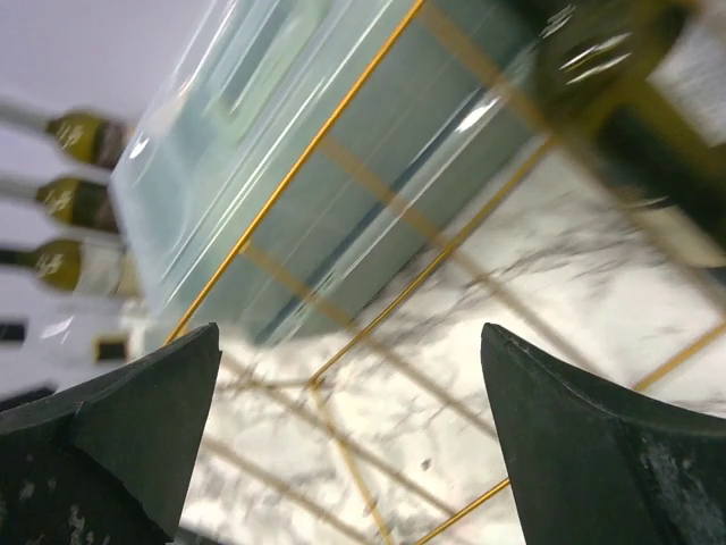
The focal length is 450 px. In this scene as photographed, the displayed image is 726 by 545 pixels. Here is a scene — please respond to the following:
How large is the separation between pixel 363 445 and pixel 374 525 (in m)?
0.076

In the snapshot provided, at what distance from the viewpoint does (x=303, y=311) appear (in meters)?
0.377

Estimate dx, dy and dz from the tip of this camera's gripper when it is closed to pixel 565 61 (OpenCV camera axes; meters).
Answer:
(0.095, -0.116, 0.049)

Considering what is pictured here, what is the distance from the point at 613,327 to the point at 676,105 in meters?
0.191

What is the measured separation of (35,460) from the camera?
0.068 meters

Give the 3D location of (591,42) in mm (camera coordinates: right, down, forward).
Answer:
(96, -100, 188)

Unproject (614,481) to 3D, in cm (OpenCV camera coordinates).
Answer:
(3.8, 3.1, 6.7)

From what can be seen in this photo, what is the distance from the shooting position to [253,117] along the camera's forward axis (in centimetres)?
28.4

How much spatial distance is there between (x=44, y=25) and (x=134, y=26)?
131 millimetres

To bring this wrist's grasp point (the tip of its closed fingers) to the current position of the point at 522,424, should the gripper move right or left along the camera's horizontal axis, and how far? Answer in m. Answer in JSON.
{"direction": "right", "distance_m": 0.044}

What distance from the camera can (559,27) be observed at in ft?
0.640

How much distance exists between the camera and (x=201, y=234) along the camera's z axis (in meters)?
0.307

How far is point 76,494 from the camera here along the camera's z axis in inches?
3.03

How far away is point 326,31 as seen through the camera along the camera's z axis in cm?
25.1

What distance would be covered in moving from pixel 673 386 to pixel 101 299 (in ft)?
2.008

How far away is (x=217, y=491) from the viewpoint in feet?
1.966

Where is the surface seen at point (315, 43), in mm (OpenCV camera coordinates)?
(-29, -134, 256)

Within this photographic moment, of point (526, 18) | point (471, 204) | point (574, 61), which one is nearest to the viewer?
point (574, 61)

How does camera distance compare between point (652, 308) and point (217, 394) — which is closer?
point (652, 308)

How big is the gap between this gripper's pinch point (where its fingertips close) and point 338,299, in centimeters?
24.2

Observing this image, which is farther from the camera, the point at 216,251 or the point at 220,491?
the point at 220,491

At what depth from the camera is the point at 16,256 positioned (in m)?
0.497

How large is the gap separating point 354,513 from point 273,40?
436 mm

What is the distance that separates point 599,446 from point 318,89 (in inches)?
9.27

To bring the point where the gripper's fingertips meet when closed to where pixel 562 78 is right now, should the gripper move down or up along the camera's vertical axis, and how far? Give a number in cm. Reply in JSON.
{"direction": "up", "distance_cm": 11.0}

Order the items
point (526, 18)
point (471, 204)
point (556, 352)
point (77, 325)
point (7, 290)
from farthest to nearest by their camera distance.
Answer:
point (7, 290)
point (77, 325)
point (471, 204)
point (556, 352)
point (526, 18)
